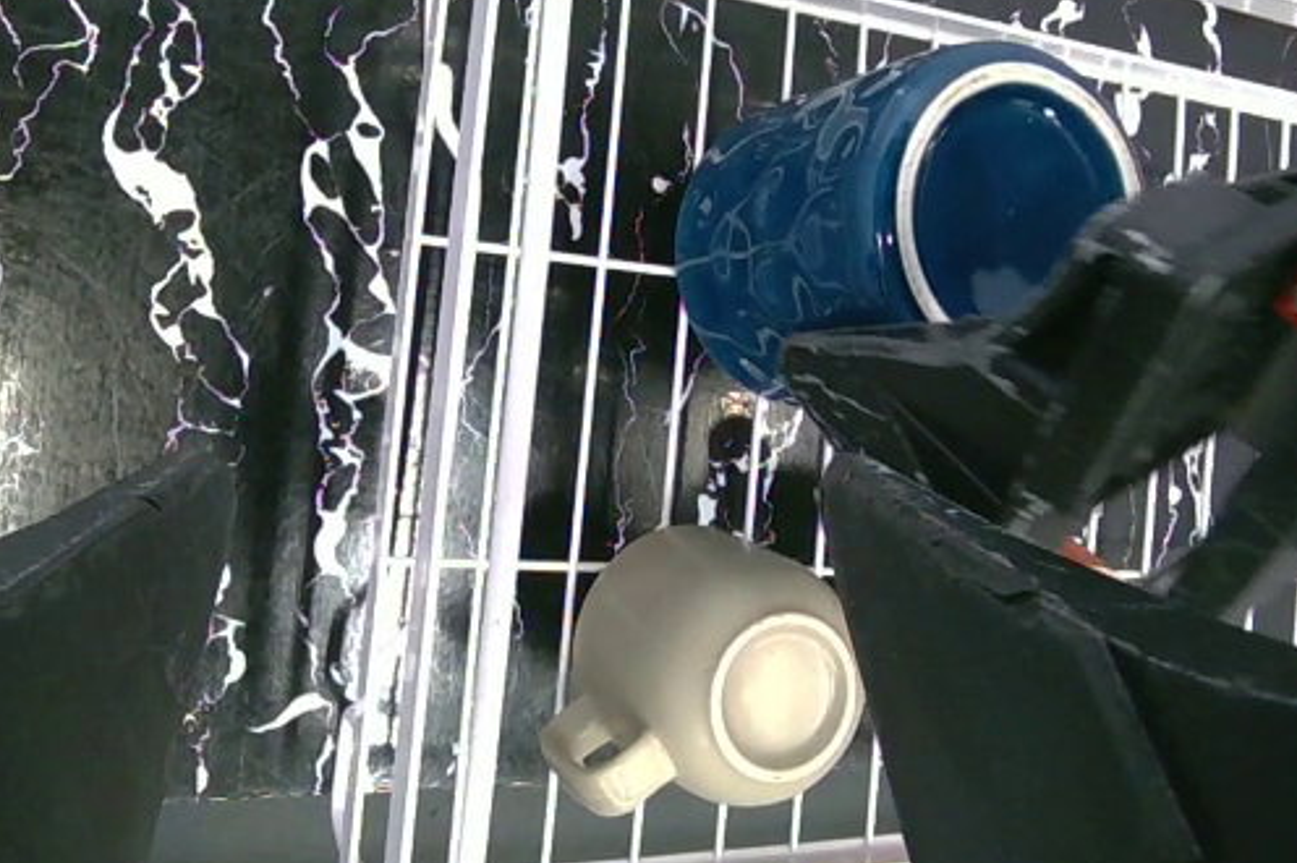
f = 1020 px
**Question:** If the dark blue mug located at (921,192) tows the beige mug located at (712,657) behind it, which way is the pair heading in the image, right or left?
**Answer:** right

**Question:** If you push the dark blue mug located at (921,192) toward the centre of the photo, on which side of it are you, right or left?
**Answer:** right

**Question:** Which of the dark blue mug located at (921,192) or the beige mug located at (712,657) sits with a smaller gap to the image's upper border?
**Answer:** the dark blue mug

